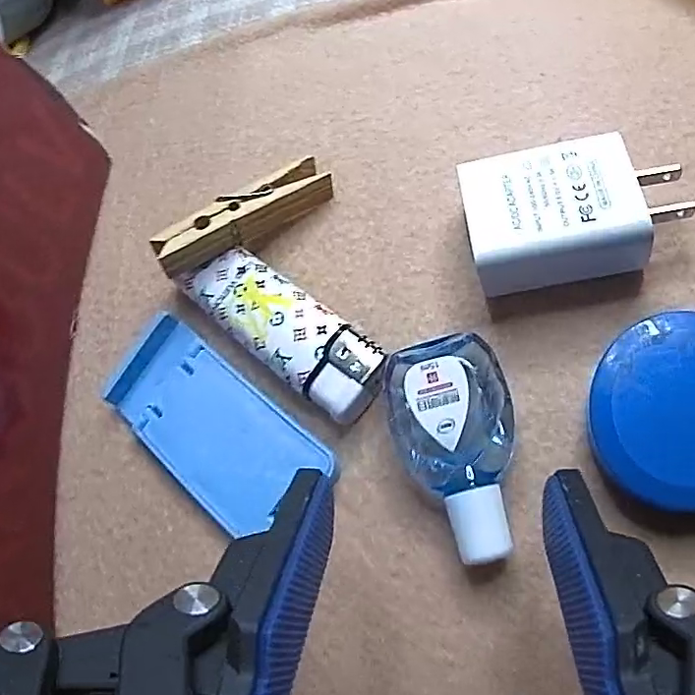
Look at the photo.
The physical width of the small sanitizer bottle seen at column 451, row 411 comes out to 1.1 inches.
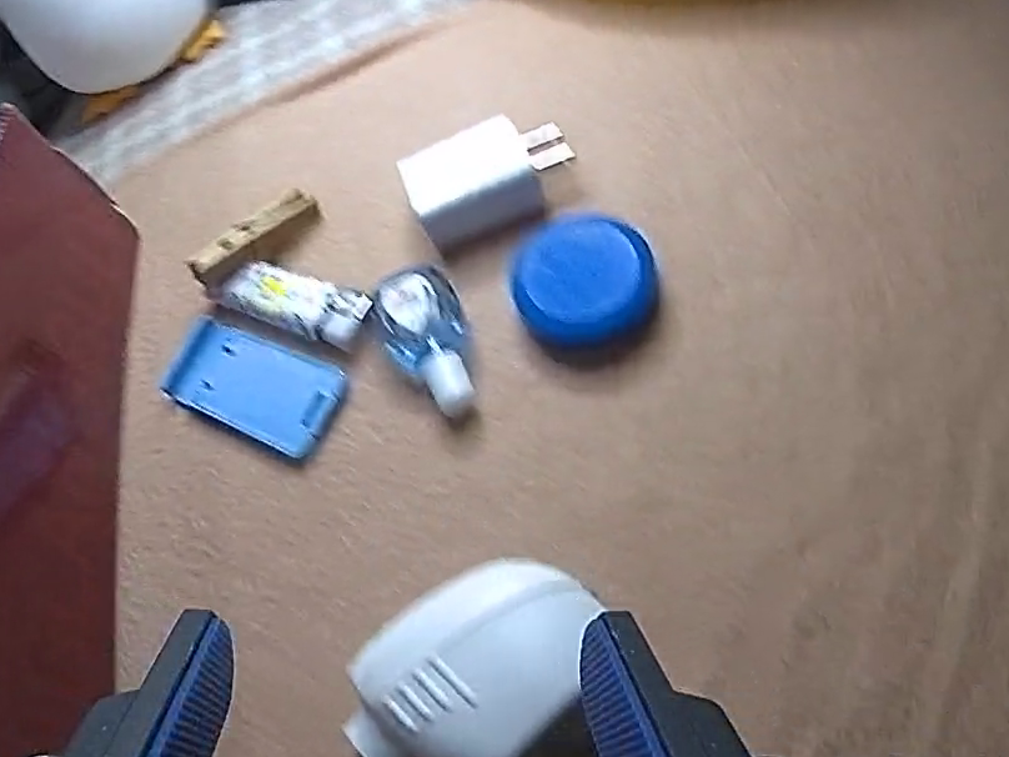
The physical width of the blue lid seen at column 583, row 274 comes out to 2.0 inches.
